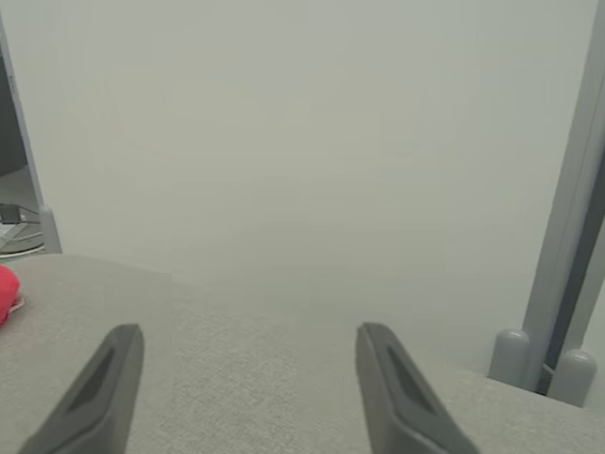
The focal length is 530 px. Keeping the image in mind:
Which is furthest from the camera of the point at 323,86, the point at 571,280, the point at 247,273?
the point at 247,273

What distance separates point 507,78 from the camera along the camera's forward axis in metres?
0.624

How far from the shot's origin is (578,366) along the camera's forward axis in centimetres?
66.3

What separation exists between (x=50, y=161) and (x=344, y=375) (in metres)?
0.949

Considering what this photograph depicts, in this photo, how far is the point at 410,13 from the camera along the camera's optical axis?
0.653 meters

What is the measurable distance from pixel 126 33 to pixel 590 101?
68.1 centimetres

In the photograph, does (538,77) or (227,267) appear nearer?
(538,77)

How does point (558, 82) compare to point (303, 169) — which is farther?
point (303, 169)

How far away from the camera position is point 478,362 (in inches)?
29.26

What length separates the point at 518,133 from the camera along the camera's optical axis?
2.083 feet

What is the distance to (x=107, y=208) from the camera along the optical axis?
3.488ft

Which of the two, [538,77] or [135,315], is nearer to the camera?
[135,315]

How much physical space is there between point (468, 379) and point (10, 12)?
41.74 inches

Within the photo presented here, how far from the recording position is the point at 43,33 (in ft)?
3.227

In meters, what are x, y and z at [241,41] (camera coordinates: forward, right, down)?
(0.777, -0.090, -0.262)

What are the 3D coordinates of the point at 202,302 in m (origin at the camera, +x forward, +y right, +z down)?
(0.513, -0.100, 0.075)

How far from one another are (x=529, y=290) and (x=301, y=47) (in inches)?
16.88

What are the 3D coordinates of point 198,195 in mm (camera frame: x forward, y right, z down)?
(923, -185, -55)

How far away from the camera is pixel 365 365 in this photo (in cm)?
10.0

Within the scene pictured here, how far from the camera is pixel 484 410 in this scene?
1.222 ft

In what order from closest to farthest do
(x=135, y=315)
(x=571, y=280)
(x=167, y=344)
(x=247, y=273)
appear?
(x=167, y=344) → (x=135, y=315) → (x=571, y=280) → (x=247, y=273)

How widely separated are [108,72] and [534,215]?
0.722 m

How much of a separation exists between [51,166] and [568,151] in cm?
97.2
